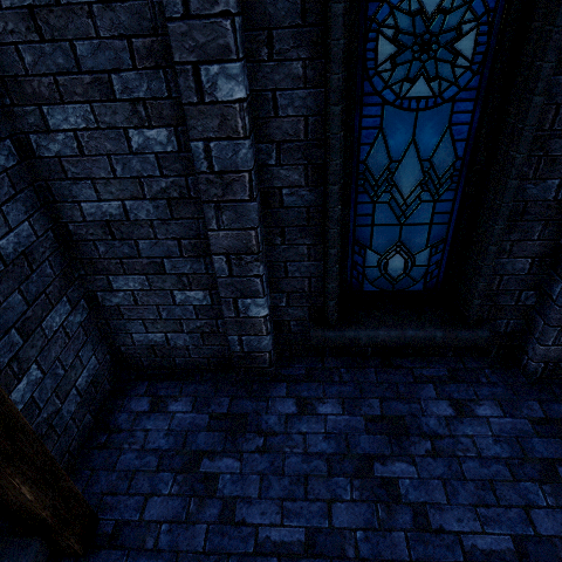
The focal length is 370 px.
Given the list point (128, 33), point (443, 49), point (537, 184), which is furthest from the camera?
point (537, 184)

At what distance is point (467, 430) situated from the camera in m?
3.55

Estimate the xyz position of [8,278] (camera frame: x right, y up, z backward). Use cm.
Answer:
(-193, 3, -267)

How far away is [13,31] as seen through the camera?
2.25m

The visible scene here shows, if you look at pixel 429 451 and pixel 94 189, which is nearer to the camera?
pixel 94 189

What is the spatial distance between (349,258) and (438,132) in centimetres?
138

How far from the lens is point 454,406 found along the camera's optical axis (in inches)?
147

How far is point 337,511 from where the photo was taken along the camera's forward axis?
10.2 feet

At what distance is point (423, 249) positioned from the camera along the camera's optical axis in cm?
362

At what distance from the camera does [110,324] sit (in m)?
3.87

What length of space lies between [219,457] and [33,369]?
1708 mm

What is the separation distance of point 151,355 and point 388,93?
3431 millimetres

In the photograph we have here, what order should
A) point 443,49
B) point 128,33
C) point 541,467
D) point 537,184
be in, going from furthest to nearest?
point 541,467 → point 537,184 → point 443,49 → point 128,33

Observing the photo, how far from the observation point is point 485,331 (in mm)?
3708

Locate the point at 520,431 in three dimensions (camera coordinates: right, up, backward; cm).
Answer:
(216, -134, -351)

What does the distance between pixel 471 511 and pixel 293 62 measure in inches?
142

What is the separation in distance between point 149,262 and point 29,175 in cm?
112

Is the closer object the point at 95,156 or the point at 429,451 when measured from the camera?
the point at 95,156

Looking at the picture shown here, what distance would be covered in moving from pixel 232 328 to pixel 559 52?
10.7 ft

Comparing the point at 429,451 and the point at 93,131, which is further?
the point at 429,451

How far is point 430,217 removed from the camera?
3396mm

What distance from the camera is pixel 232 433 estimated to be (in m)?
3.66

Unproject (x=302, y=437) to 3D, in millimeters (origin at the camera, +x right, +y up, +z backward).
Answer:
(198, -1422, -3591)
